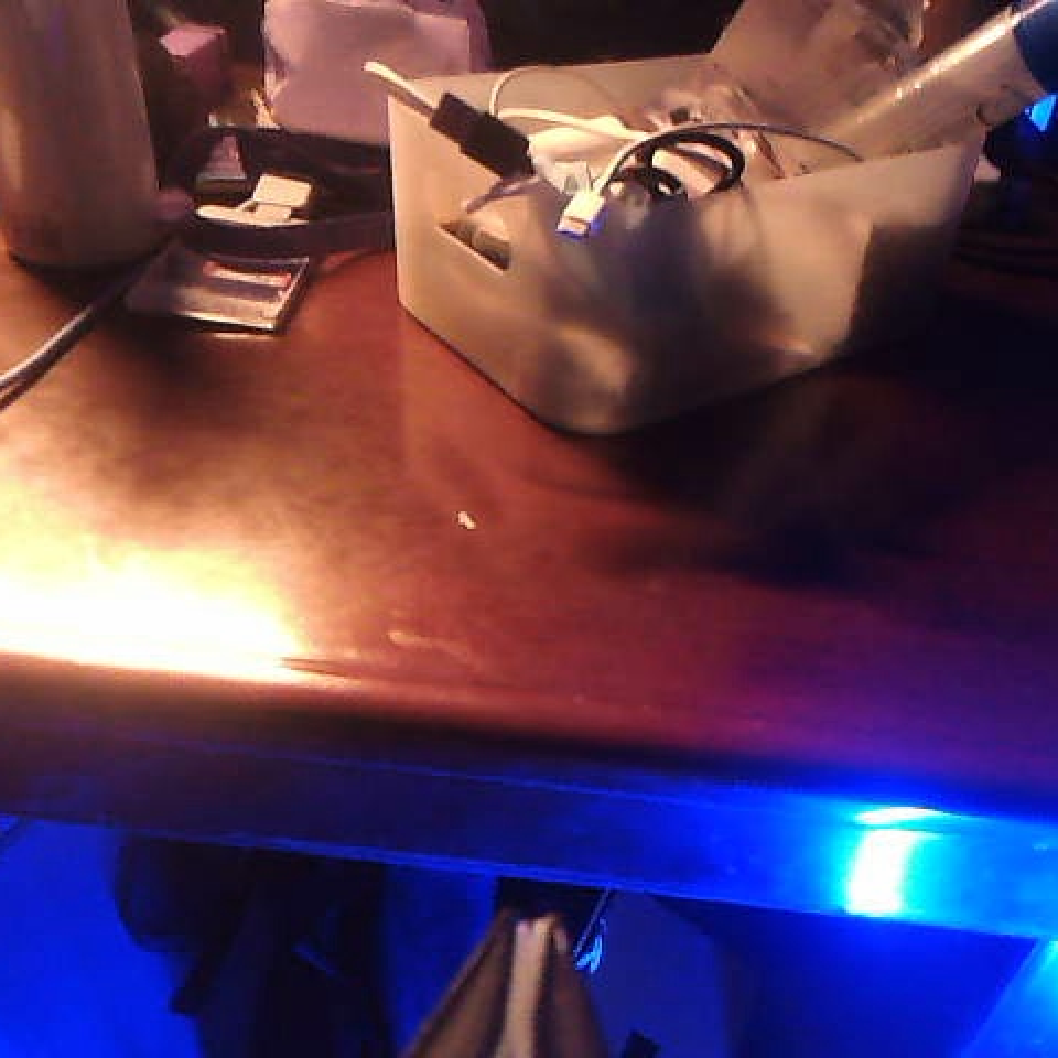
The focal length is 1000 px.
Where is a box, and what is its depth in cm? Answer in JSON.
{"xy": [693, 303], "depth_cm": 35.4}
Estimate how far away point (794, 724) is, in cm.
26.6
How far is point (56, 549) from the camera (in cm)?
29.2
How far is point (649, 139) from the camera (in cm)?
32.5
